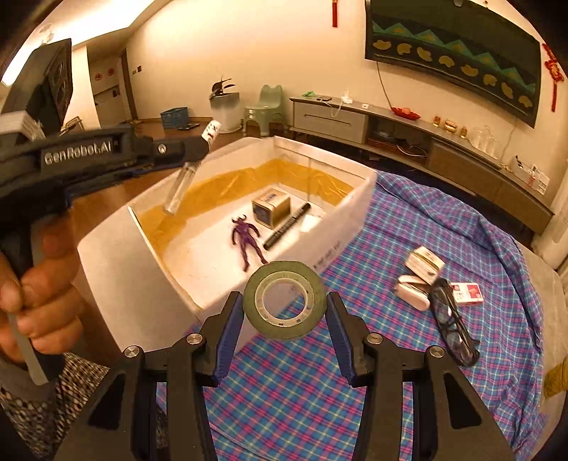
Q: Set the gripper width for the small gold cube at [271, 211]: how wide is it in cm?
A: 7.3
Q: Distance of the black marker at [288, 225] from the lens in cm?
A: 37.2
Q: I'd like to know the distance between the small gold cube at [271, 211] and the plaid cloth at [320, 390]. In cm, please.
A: 27.2
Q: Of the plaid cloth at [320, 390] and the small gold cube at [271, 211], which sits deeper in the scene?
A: small gold cube
